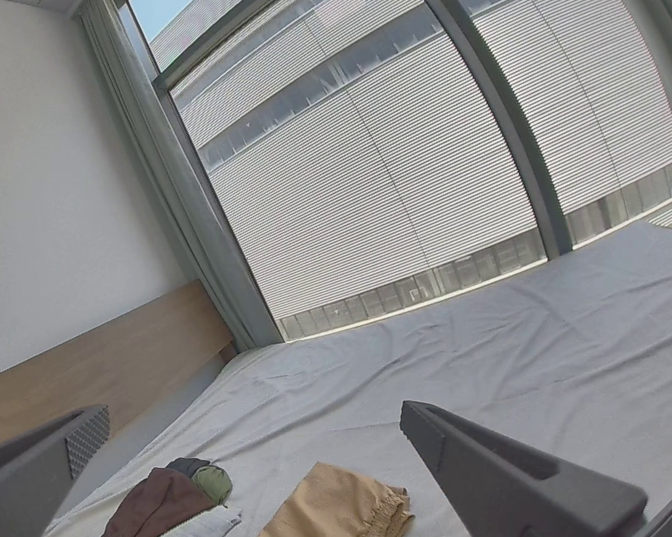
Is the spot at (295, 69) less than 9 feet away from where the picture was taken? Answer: yep
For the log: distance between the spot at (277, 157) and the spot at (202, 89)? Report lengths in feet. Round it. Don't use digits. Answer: two feet
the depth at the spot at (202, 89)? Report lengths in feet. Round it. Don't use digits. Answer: five feet
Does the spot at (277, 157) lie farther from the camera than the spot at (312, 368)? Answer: yep
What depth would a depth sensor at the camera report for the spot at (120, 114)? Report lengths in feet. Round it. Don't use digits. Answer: five feet
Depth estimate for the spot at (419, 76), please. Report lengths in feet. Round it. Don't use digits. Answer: four feet
